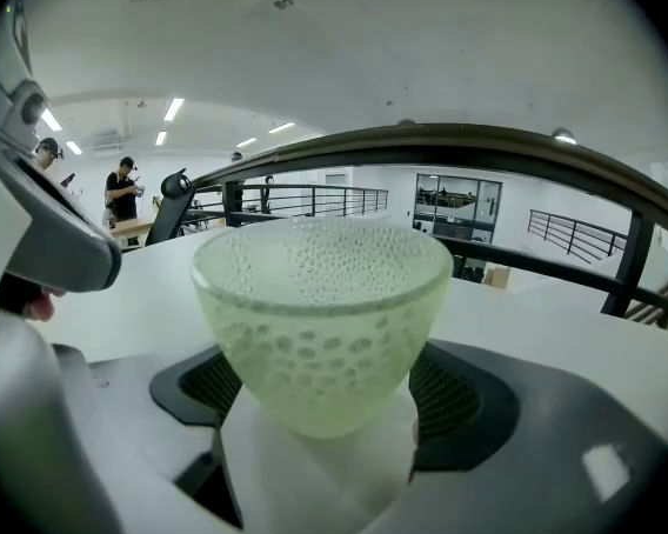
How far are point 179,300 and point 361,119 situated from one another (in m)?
4.665

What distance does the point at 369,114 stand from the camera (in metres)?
3.290

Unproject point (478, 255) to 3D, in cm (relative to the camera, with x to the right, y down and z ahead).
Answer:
(29.8, -1.9, 31.4)

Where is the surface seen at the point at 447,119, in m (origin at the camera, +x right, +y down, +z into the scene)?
(2.992, -3.717, 3.281)

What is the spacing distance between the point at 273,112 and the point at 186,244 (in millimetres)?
2914

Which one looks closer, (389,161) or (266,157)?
(389,161)

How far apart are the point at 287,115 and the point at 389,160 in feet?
10.205

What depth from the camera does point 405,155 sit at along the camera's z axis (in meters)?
0.300

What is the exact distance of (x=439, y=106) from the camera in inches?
115.04

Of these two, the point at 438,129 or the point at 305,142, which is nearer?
the point at 438,129

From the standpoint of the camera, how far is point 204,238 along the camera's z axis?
43.9 cm

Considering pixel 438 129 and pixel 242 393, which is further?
pixel 438 129

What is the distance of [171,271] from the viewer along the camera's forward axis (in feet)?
0.870

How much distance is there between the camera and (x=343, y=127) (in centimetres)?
320.0

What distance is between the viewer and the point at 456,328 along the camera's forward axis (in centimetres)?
16.5

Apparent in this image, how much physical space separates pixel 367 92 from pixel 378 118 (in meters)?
0.876

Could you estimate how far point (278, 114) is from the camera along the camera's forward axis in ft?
7.089

